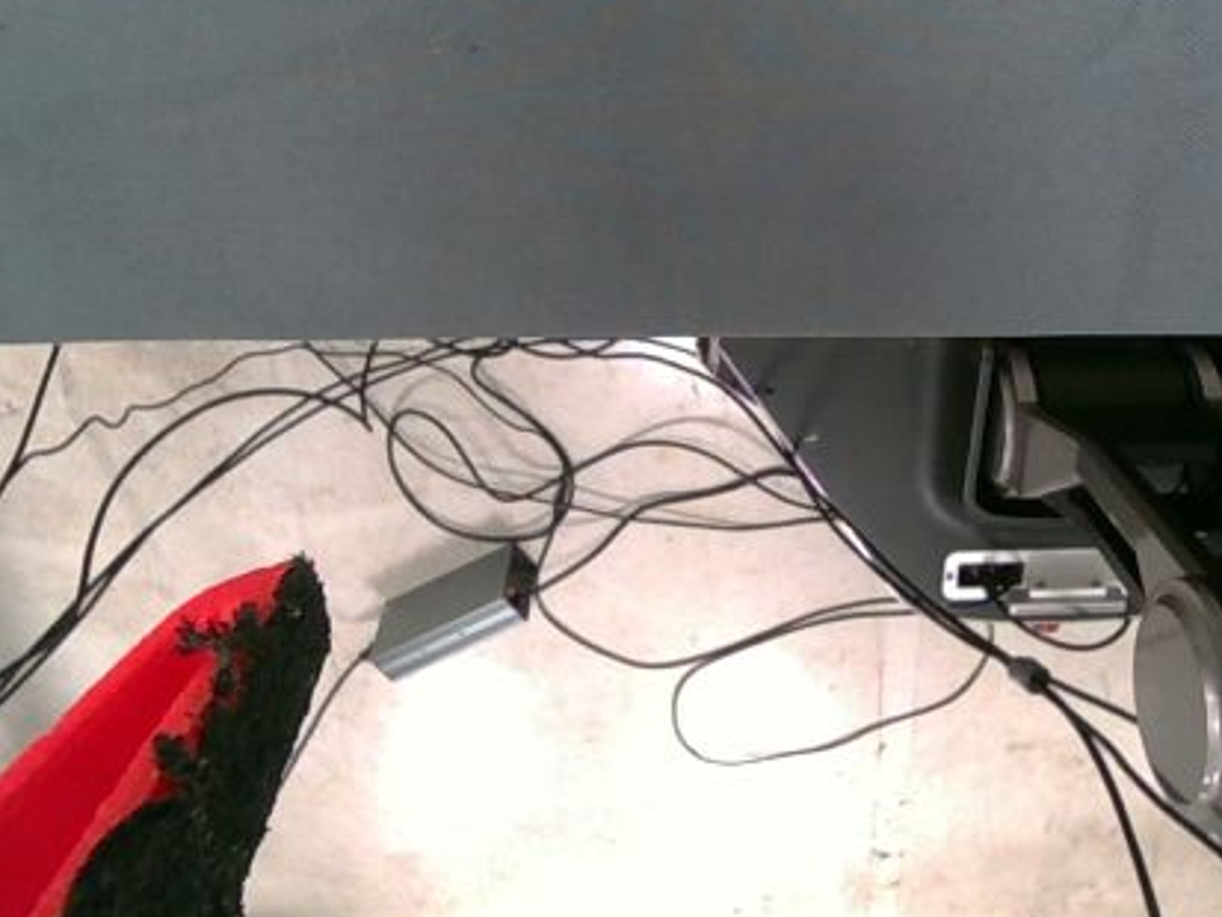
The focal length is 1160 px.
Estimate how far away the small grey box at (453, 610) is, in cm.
150.7
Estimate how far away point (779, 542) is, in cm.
148.1
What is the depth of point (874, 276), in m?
0.247
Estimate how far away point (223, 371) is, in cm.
133.4
